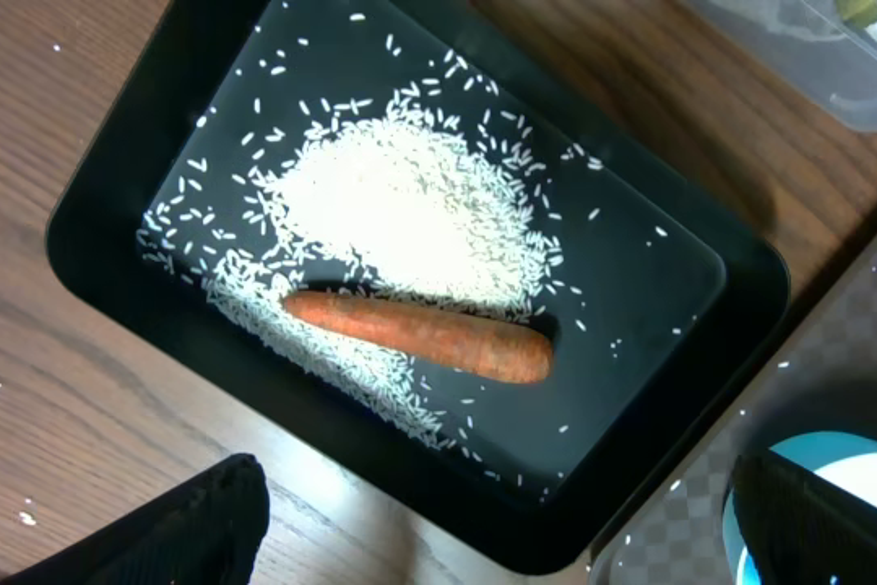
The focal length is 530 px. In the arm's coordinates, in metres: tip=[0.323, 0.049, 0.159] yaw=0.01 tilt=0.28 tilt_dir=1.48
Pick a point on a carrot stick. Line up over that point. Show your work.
Carrot stick: at (497, 350)
Going straight down, the gripper lands at: (485, 302)
Offset right in the image: about 0.005 m
Offset up in the image: about -0.018 m
Image right, in the arm's axes = (cos(yaw), sin(yaw)) = (cos(0.01), sin(0.01)) = (1.000, 0.010)
Image up, in the arm's axes = (-sin(yaw), cos(yaw)) = (-0.010, 1.000)
Move = offset right * image right + offset up * image up = 0.005 * (1.000, 0.010) + (-0.018) * (-0.010, 1.000) = (0.005, -0.018) m
Goal = tip + move = (0.323, 0.049) + (0.005, -0.018) = (0.328, 0.031) m
Distance to move = sqrt(0.005^2 + (-0.018)^2) = 0.019 m
Lined up already (within 0.02 m)? 0.019 < 0.02, so yes
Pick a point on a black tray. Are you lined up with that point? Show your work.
Black tray: at (674, 376)
Going straight down, the gripper lands at: (485, 302)
Offset right in the image: about 0.093 m
Offset up in the image: about -0.036 m
Image right, in the arm's axes = (cos(yaw), sin(yaw)) = (cos(0.01), sin(0.01)) = (1.000, 0.010)
Image up, in the arm's axes = (-sin(yaw), cos(yaw)) = (-0.010, 1.000)
Move = offset right * image right + offset up * image up = 0.093 * (1.000, 0.010) + (-0.036) * (-0.010, 1.000) = (0.093, -0.035) m
Goal = tip + move = (0.323, 0.049) + (0.093, -0.035) = (0.416, 0.014) m
Distance to move = sqrt(0.093^2 + (-0.035)^2) = 0.099 m
Lined up (within 0.02 m)? 0.099 >= 0.02, so no
